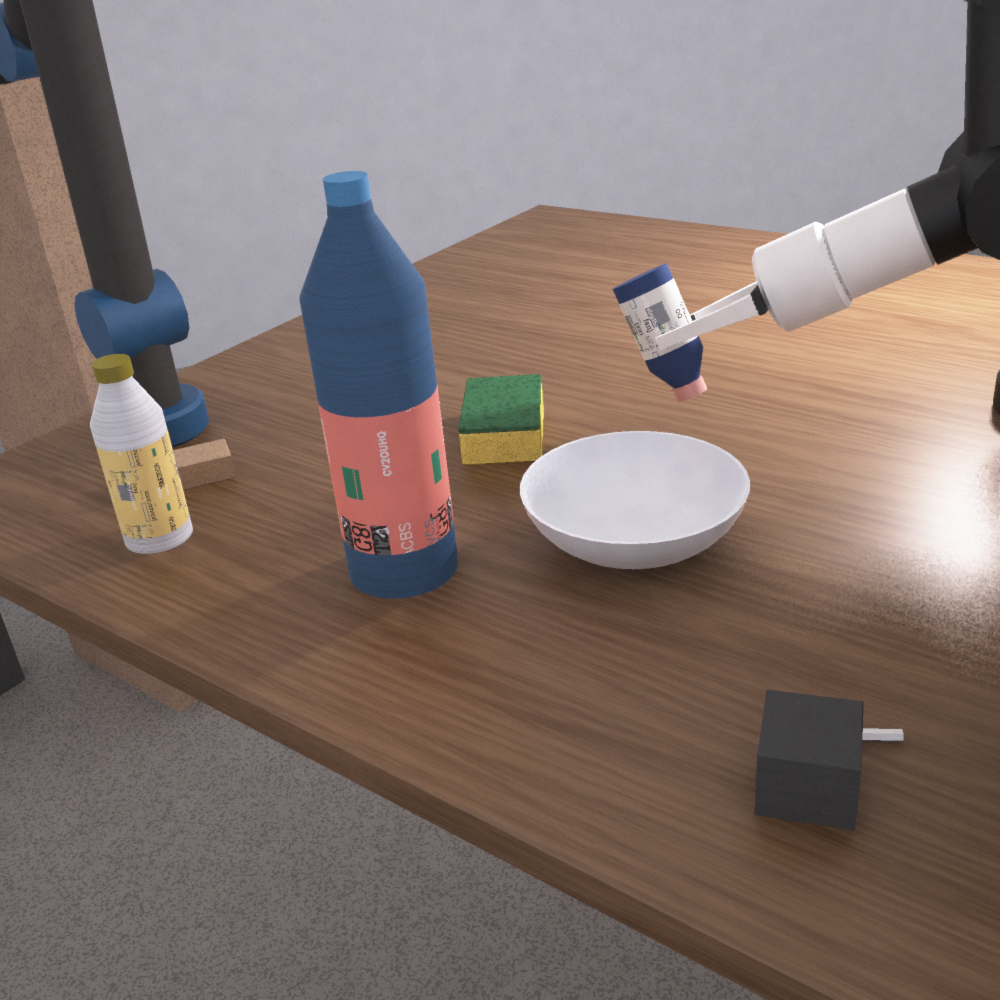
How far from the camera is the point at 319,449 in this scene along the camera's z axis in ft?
3.56

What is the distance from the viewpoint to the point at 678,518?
910 millimetres

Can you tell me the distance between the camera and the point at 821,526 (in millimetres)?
891

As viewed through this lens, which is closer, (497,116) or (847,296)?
(847,296)

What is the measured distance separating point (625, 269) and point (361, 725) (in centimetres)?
91.1

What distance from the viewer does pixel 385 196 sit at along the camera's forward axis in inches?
147.03

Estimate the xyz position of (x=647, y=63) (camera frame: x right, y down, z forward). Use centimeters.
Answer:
(50.6, -149.7, 379.7)

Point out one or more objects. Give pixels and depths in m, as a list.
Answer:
- block [809, 759]: 0.603 m
- bowl [635, 497]: 0.939 m

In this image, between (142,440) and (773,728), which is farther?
(142,440)

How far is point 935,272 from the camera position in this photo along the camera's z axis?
1.37 metres

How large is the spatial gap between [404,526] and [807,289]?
1.322 feet

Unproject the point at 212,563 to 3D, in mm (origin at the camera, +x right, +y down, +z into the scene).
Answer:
(-238, 53, 918)

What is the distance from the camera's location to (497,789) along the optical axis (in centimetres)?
66.8

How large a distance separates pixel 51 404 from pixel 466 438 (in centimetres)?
120.2

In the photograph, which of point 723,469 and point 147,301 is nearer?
point 723,469

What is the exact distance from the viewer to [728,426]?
1056 millimetres

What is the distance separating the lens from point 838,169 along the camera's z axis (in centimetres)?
420.8

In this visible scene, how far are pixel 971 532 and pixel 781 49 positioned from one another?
11.528 ft
